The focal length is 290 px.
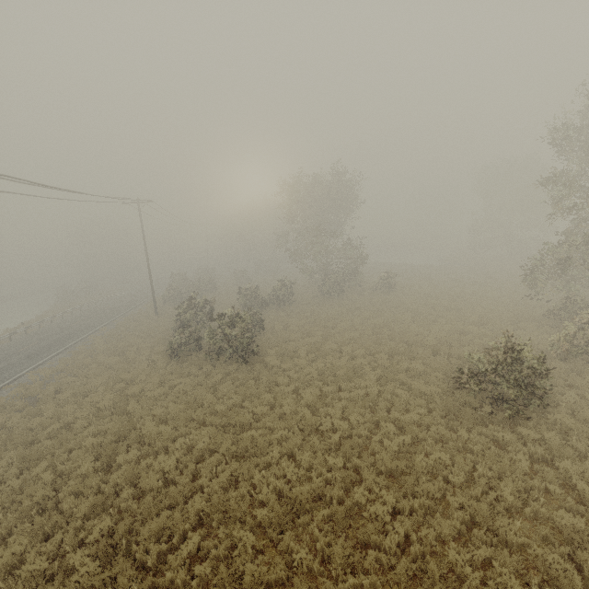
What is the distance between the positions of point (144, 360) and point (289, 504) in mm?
15242

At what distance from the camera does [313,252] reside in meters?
30.2

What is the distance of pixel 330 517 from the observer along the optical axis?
7605 millimetres

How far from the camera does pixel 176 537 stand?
731cm

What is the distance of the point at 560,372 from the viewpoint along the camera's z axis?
1295 cm

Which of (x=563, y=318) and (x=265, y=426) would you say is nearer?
(x=265, y=426)

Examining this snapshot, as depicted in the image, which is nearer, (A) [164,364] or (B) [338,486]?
(B) [338,486]

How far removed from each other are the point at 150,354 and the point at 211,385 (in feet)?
24.0

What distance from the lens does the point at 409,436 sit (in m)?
9.57

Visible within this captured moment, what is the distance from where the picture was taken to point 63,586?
260 inches

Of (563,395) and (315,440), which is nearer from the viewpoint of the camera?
(315,440)

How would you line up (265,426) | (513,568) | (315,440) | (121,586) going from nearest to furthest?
(513,568), (121,586), (315,440), (265,426)

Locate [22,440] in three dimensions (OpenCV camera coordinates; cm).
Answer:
(-1085, 582, 1175)

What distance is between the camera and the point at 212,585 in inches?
237

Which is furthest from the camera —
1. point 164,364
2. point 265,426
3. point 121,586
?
point 164,364

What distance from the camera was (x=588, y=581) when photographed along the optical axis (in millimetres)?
5754

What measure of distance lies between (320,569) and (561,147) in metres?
21.9

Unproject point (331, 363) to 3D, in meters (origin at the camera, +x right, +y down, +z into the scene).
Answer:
(2.05, 3.82, 16.20)

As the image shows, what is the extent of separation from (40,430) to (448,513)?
15868mm

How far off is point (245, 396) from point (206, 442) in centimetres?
320
